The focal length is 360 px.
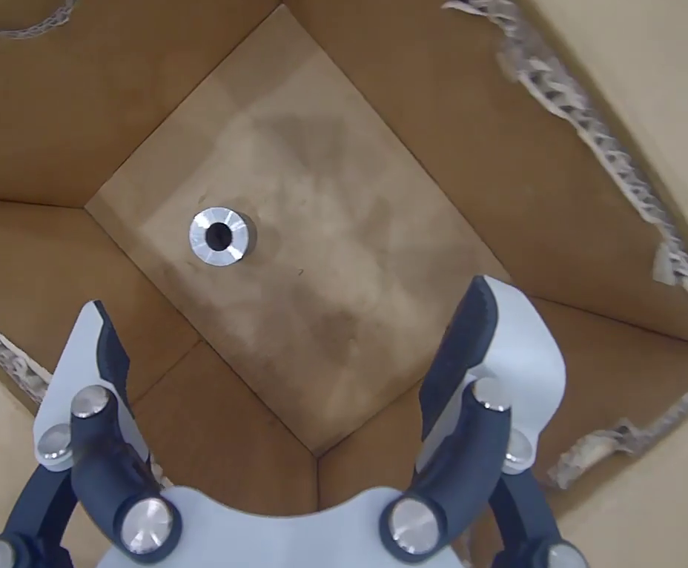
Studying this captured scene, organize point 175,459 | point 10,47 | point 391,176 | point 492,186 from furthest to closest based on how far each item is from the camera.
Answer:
point 391,176, point 492,186, point 175,459, point 10,47

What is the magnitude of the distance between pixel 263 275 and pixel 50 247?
0.144 meters

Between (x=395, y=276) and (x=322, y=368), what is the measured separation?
0.095 m

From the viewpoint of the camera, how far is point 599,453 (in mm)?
166

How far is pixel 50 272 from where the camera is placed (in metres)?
0.184

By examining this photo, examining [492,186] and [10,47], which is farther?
[492,186]

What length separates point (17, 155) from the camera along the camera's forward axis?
6.74 inches

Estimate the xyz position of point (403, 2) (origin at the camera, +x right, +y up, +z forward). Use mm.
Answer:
(27, 125, 159)

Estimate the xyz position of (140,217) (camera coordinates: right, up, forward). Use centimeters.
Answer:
(-16.4, 4.8, 26.8)

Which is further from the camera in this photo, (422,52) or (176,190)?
(176,190)

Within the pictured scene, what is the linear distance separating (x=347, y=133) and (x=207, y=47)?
0.382 feet

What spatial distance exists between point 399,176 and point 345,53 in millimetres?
97

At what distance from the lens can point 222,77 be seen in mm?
261

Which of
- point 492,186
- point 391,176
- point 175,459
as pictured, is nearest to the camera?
point 175,459

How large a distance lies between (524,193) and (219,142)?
0.213 meters

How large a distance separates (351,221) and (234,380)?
156 millimetres

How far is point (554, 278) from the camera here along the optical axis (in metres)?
0.242

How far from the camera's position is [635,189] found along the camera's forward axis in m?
0.143

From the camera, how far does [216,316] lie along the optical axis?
0.283 m

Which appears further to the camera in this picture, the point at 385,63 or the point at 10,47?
the point at 385,63

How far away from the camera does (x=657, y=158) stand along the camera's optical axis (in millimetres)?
134

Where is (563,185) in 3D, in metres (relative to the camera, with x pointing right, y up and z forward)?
(0.097, 0.042, 0.170)

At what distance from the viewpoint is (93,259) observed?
229 mm
